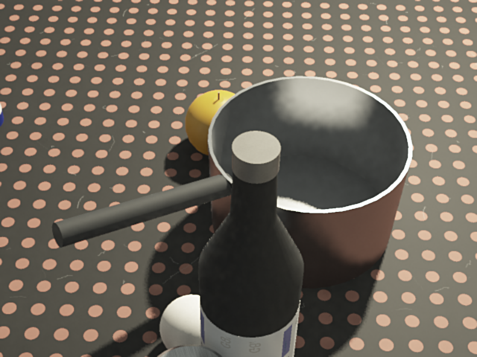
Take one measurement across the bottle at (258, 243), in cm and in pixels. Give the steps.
Real size ≈ 6.2 cm
Endpoints: (206, 243), (294, 243)
Size in the image = 294 - 206 = 88 px
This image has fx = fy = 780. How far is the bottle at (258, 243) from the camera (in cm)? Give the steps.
Depth = focal length * real size / size in the image = 780 * 6.2 / 88 = 55.0 cm
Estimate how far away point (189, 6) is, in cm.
114.4
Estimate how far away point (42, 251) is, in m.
0.810
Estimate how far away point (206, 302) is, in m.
0.562
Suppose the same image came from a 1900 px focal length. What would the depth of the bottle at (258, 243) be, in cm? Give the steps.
Depth = focal length * real size / size in the image = 1900 * 6.2 / 88 = 133.9 cm
